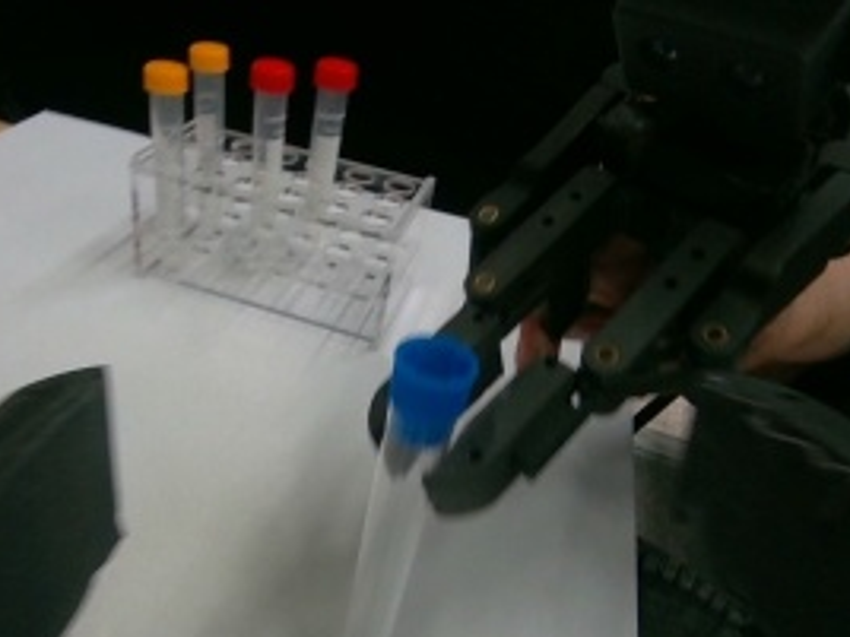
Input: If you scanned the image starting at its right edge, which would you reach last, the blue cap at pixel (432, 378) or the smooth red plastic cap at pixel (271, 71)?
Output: the smooth red plastic cap
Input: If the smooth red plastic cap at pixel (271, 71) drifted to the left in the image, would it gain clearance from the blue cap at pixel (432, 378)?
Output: yes
